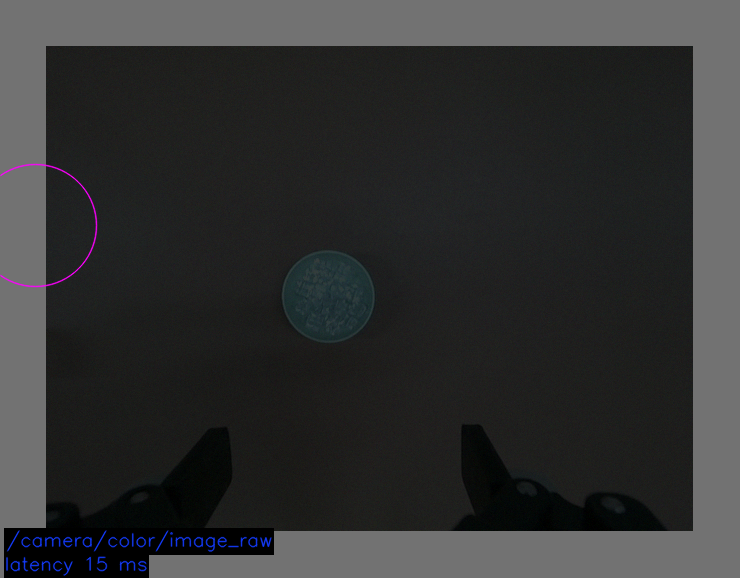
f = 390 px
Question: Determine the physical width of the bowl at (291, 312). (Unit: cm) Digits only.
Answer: 13.8

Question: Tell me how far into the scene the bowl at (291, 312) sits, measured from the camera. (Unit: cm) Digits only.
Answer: 58.5

